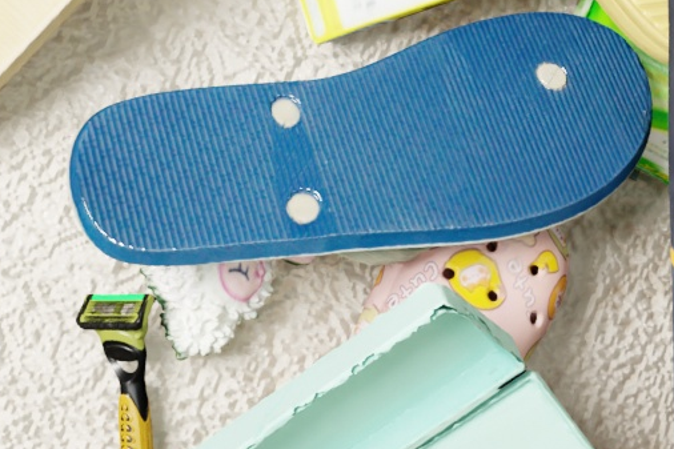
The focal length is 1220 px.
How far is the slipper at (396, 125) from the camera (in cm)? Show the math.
Edge pixels: (79, 221), (650, 95)
Physical span parallel to the image plane ≈ 28.4 cm
Apparent span = √((650 - 79)² + (221 - 95)²) = 585 px
Distance = focal length · physical span / apparent span = 1220 · 28.4 / 585 = 59.2 cm
